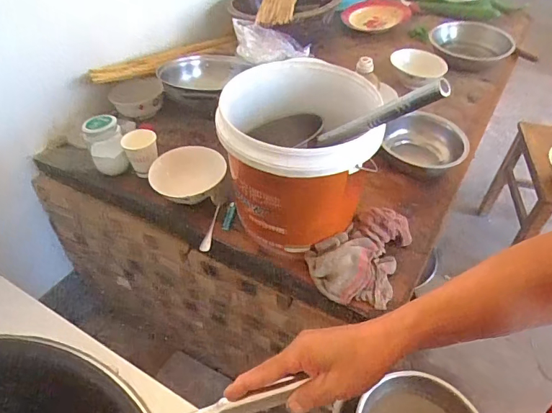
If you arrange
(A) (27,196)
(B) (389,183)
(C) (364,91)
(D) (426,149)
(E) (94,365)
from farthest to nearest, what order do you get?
(A) (27,196), (D) (426,149), (B) (389,183), (C) (364,91), (E) (94,365)

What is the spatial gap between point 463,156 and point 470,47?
51.7 cm

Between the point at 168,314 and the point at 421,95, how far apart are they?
3.027ft

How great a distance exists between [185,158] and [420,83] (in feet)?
2.165

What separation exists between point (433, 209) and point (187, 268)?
55.0 cm

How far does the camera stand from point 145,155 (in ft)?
3.103

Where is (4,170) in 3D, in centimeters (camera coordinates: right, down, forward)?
(-67.6, -8.9, 109.7)

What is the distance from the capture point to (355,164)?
63.0cm

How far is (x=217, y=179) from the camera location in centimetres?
90.9

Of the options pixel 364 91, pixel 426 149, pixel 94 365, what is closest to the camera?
pixel 94 365

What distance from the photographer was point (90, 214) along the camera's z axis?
1.105 m

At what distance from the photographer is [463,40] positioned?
126.3 centimetres

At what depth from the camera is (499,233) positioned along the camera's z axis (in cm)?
166.7

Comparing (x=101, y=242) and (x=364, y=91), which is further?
(x=101, y=242)

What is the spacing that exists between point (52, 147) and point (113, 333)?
658mm

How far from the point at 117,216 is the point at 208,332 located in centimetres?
37.3

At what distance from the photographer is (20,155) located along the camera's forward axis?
1.086 metres

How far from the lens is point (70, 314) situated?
4.591 ft

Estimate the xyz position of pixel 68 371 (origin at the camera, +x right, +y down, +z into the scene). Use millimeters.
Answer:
(-278, 222, 591)

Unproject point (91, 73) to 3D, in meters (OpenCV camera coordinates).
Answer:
(-0.469, -0.339, 1.122)

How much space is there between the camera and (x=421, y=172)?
926 mm

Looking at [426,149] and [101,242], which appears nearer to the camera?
[426,149]

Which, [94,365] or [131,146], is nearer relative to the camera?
[94,365]
